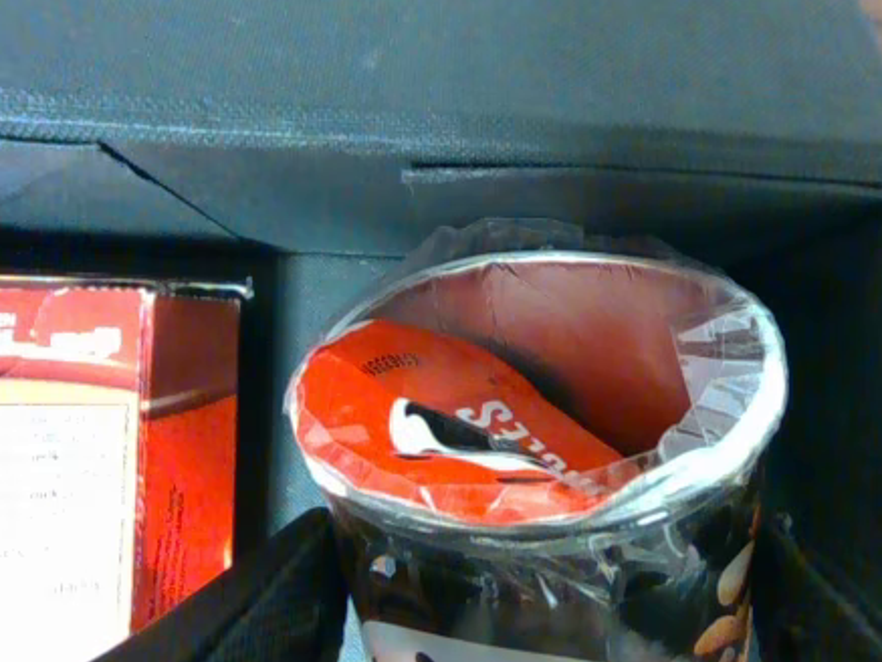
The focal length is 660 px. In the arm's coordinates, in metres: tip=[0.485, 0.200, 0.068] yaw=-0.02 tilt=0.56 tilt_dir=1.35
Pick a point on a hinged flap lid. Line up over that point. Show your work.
Hinged flap lid: at (386, 49)
Spot straight below the gripper: (539, 558)
Offset right in the image ≈ -0.025 m
Offset up in the image ≈ 0.078 m
Image right, in the arm's axes = (cos(yaw), sin(yaw)) = (cos(-0.02), sin(-0.02)) = (1.000, -0.020)
Image up, in the arm's axes = (-sin(yaw), cos(yaw)) = (0.020, 1.000)
Move = offset right · image right + offset up · image up = -0.025 · (1.000, -0.020) + 0.078 · (0.020, 1.000) = (-0.023, 0.079) m
Target = tip + move = (0.485, 0.200) + (-0.023, 0.079) = (0.462, 0.279) m
Length of the move = √((-0.023)² + 0.079²) = 0.082 m
Lined up before moving (within 0.02 m)? 0.082 ≥ 0.02, so no
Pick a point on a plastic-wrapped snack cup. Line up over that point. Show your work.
Plastic-wrapped snack cup: at (537, 443)
Spot straight below the gripper: (539, 558)
Offset right in the image ≈ -0.002 m
Offset up in the image ≈ 0.018 m
Image right, in the arm's axes = (cos(yaw), sin(yaw)) = (cos(-0.02), sin(-0.02)) = (1.000, -0.020)
Image up, in the arm's axes = (-sin(yaw), cos(yaw)) = (0.020, 1.000)
Move = offset right · image right + offset up · image up = -0.002 · (1.000, -0.020) + 0.018 · (0.020, 1.000) = (-0.002, 0.018) m
Target = tip + move = (0.485, 0.200) + (-0.002, 0.018) = (0.483, 0.218) m
Length of the move = √((-0.002)² + 0.018²) = 0.018 m
Lined up before moving (within 0.02 m)? 0.018 < 0.02, so yes
